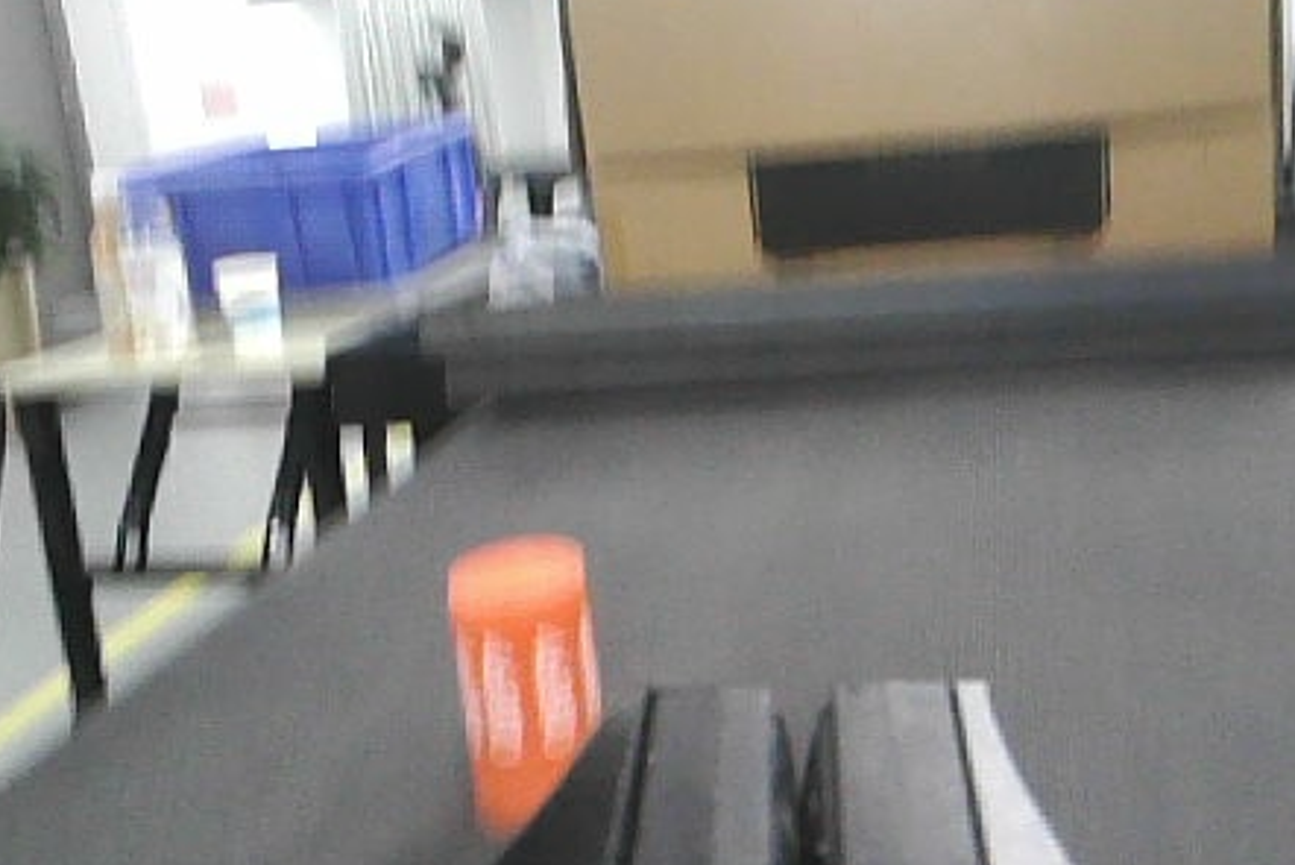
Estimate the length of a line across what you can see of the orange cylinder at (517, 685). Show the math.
Real span ~ 4.4 cm
Opposite edges: (462, 693), (598, 675)
Apparent span = sqrt((598 - 462)**2 + (693 - 675)**2) = 137 px
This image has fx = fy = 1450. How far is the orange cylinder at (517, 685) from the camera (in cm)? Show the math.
Distance = focal length * real span / apparent span = 1450 * 4.4 / 137 = 46.6 cm
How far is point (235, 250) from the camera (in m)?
1.690
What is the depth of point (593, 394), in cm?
101.4
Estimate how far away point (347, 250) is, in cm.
169.3
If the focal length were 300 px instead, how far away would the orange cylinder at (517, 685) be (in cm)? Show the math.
Distance = focal length * real span / apparent span = 300 * 4.4 / 137 = 9.6 cm
